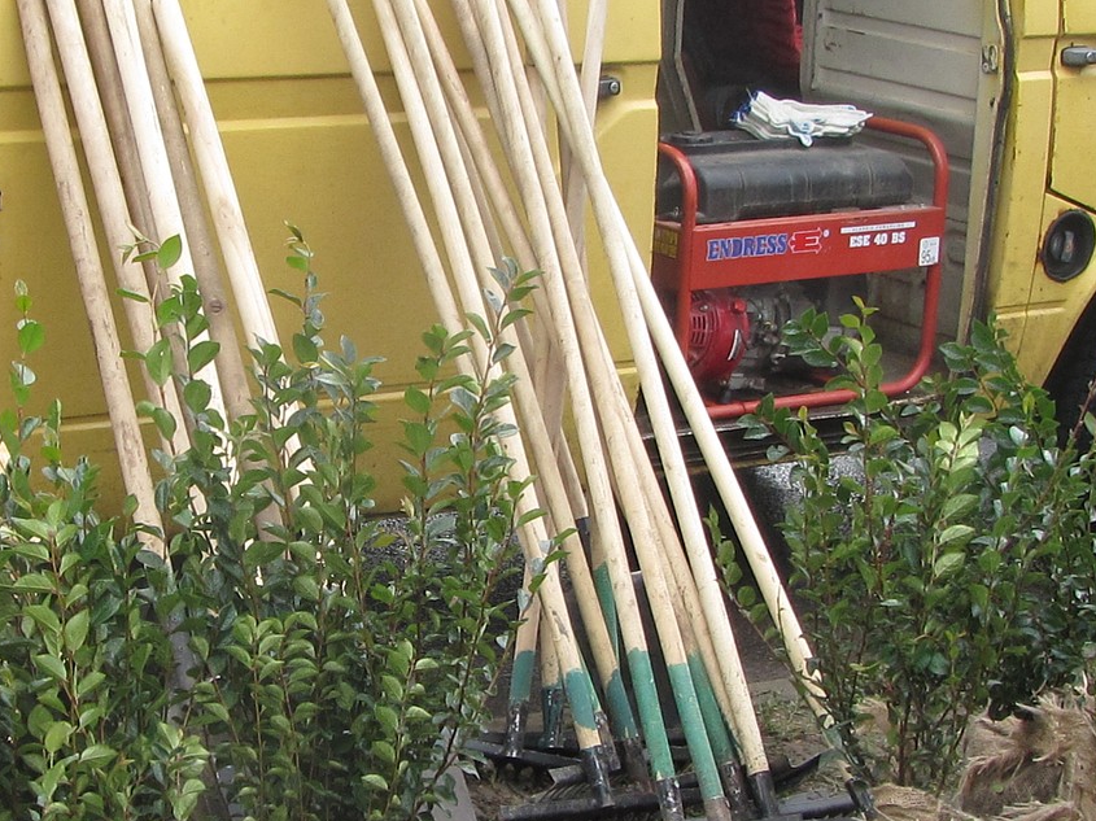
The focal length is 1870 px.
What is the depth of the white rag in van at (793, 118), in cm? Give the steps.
Opposite edges: (735, 112), (861, 130)
True size ≈ 34.8 cm
Size in pixels = √((861 - 735)² + (130 - 112)²) = 127 px
Depth = focal length × true size / size in pixels = 1870 × 34.8 / 127 = 512.4 cm
